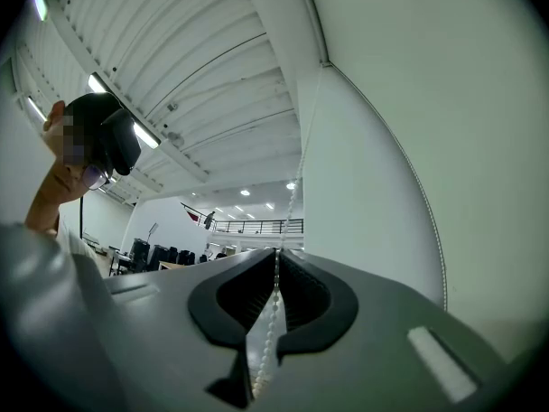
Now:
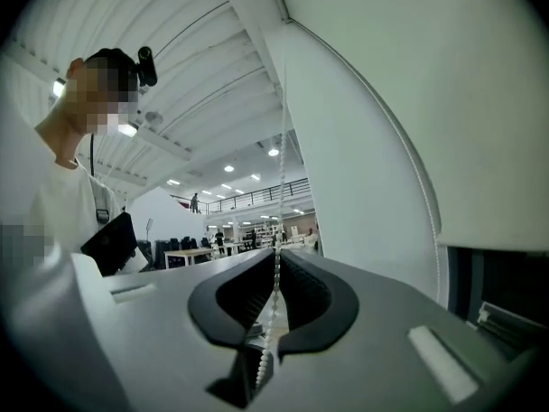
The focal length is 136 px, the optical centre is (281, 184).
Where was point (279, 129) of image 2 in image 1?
[296, 173]
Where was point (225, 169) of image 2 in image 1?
[241, 192]
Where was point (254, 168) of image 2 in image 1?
[269, 197]
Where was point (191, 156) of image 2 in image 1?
[208, 179]
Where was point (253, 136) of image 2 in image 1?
[271, 175]
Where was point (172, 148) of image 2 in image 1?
[191, 167]
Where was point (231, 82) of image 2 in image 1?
[259, 118]
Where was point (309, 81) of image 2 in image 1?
[343, 183]
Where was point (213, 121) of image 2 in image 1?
[235, 151]
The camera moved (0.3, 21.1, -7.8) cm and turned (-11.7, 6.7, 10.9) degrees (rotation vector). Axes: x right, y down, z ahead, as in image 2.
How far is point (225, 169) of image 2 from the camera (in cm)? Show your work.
Match in image 1: (241, 192)
Lens distortion: small
Corrected for the turn = (241, 192) rotated by (11.7, -6.7, -10.9) degrees = (223, 173)
Parallax in y = 173 - 169 = 4 px, too small to triangulate
Depth ~ 367.5 cm
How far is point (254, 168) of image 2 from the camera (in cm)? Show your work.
Match in image 1: (269, 197)
Lens distortion: small
Corrected for the turn = (269, 197) rotated by (11.7, -6.7, -10.9) degrees = (253, 173)
Parallax in y = 173 - 168 = 5 px, too small to triangulate
Depth ~ 378.3 cm
